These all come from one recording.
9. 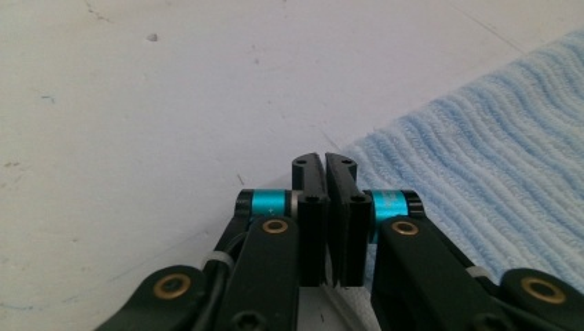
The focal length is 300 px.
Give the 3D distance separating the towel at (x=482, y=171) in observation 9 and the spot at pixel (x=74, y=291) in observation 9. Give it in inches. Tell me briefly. approx 6.0 inches
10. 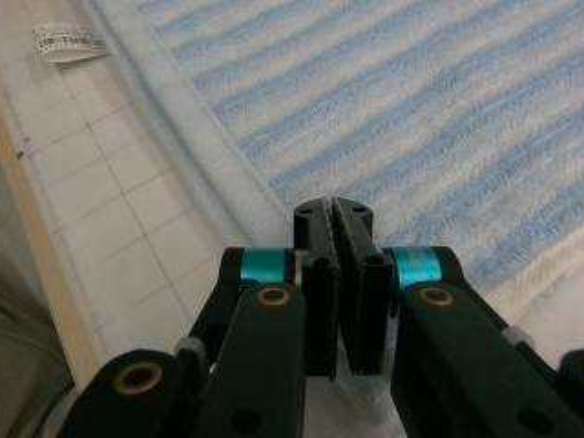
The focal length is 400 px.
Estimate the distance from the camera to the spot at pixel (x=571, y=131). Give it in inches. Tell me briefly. Depth: 5.3 inches.
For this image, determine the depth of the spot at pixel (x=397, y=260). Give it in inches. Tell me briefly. 3.2 inches or so.
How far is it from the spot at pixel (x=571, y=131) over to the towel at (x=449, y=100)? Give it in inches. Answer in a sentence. They're about 1.6 inches apart.
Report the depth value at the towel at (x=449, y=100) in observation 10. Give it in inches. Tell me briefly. Looks like 5.7 inches.
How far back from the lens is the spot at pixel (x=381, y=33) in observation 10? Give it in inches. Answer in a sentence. It's about 6.5 inches away.
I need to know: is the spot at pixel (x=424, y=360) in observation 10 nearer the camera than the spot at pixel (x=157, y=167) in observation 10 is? Yes.
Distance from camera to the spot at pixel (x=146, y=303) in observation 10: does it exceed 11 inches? No.
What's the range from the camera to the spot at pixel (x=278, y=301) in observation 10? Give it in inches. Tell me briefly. Approximately 2.6 inches.
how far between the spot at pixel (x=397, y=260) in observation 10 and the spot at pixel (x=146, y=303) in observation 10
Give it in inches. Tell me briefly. 2.9 inches or so.
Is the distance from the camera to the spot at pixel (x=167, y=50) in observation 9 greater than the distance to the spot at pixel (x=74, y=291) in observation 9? Yes.
